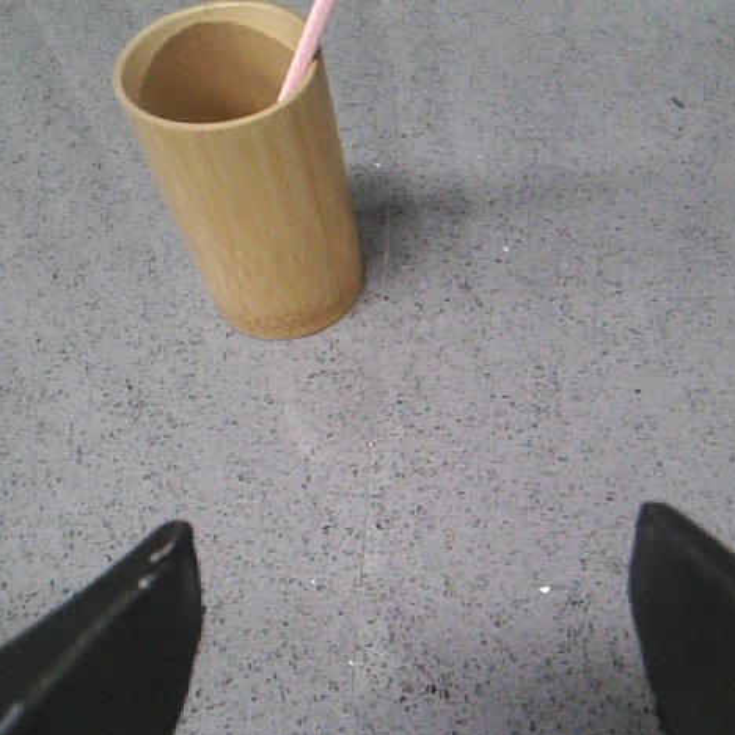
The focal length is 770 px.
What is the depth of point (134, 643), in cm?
8.9
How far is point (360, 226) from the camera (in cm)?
42.2
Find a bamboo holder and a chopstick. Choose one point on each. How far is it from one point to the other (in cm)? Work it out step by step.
Bamboo holder: pixel (245, 181), depth ≈ 29.4 cm
Chopstick: pixel (307, 46), depth ≈ 28.4 cm
Offset across the image ≈ 5.3 cm
Depth offset = 29.4 - 28.4 = 1.0 cm
Straight-line distance = √(offset across the image² + depth offset²) = √(5.3² + 1.0²) = 5.4 cm
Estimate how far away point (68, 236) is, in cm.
43.3
